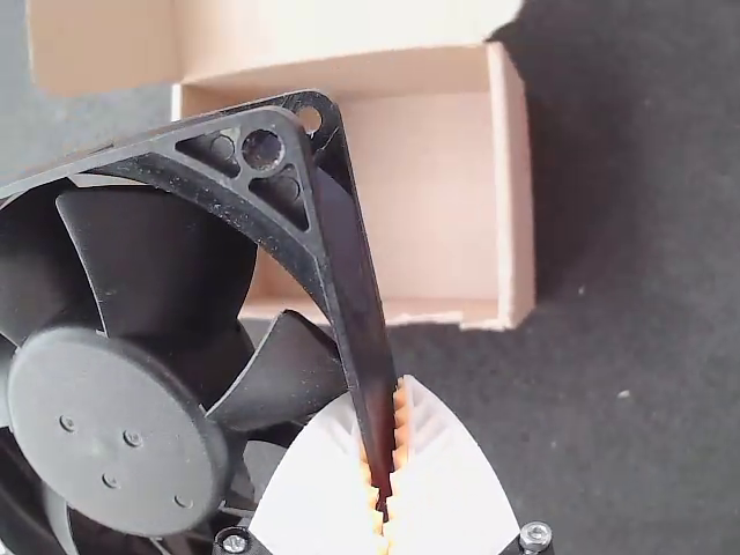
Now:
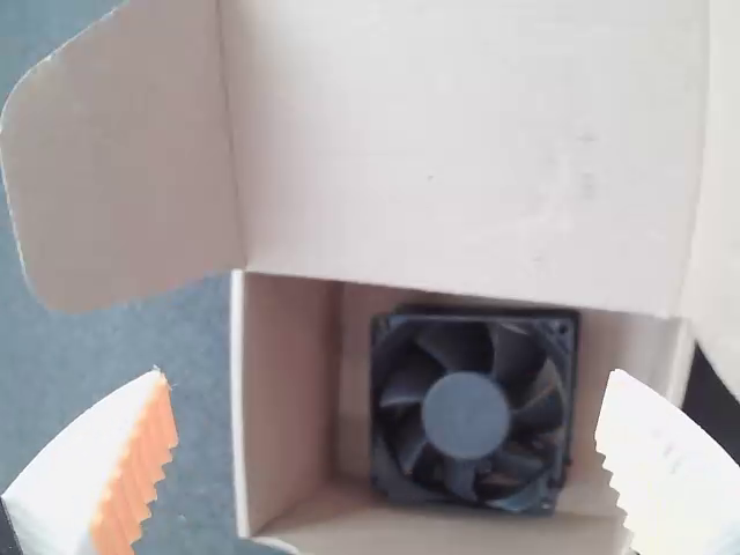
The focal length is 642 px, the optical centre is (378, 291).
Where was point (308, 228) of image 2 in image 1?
[228, 39]
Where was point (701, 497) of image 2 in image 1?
[427, 0]
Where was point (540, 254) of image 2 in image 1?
[380, 22]
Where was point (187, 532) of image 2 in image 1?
hidden
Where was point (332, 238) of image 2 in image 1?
[244, 42]
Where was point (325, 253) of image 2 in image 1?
[239, 54]
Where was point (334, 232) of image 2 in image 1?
[245, 38]
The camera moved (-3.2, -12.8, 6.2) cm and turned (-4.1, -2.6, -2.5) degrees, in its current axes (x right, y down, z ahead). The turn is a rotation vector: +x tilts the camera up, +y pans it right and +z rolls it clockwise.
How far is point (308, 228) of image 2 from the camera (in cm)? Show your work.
Match in image 1: (228, 39)
Lens distortion: too large to triangulate
Depth ≈ 22.1 cm
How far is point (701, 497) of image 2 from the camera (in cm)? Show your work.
Match in image 1: (427, 0)
Lens distortion: too large to triangulate
Depth ≈ 9.2 cm
